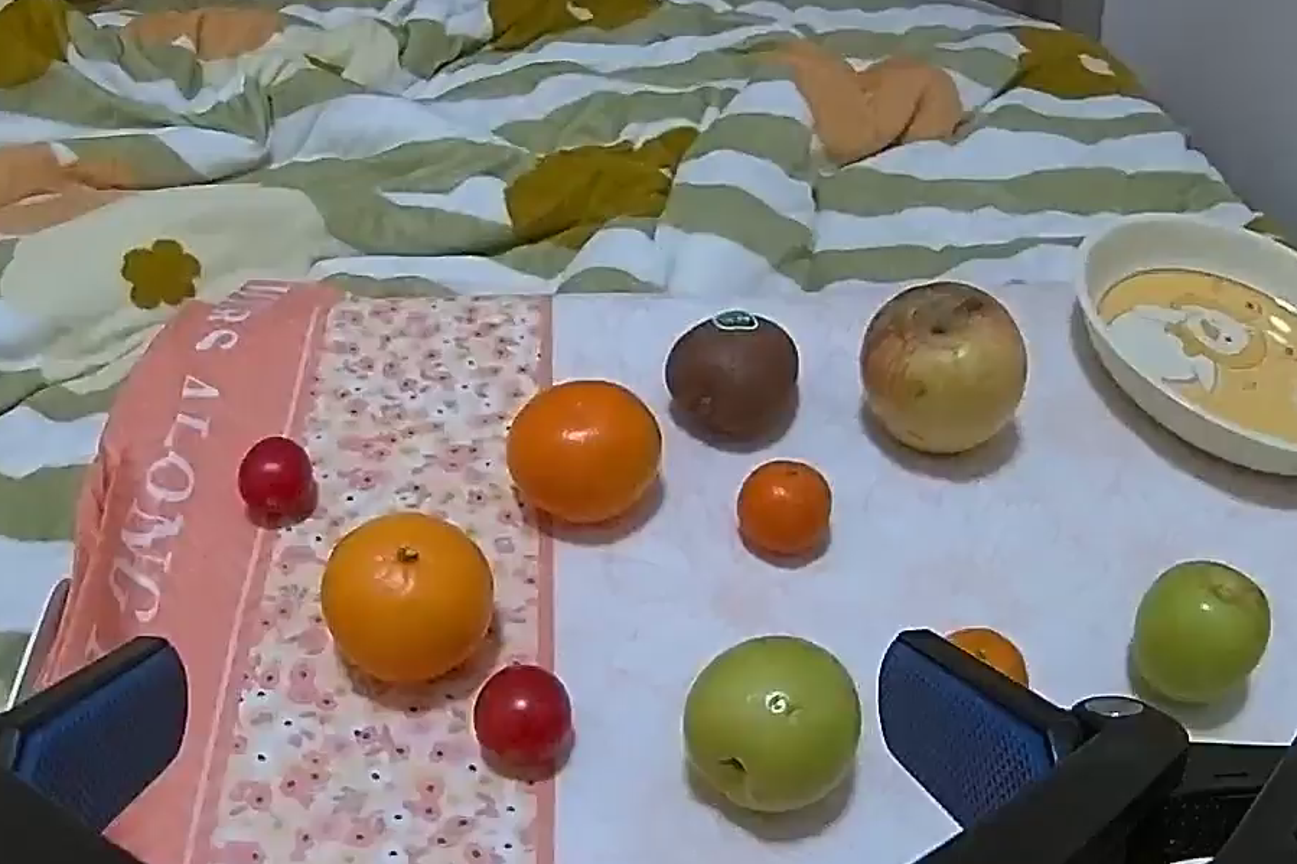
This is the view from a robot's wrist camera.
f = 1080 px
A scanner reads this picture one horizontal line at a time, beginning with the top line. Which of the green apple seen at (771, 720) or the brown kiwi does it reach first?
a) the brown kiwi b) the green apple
a
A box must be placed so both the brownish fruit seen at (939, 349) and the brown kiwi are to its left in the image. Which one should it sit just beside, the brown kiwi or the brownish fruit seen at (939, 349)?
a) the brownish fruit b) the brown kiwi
a
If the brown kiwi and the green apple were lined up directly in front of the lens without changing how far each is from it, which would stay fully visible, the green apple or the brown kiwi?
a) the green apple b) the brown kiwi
a
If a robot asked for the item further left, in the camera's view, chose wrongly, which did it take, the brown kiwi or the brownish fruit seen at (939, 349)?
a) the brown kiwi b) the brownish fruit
b
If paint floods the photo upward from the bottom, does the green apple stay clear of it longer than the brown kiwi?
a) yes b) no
b
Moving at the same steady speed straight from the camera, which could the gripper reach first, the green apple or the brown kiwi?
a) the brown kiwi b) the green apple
b
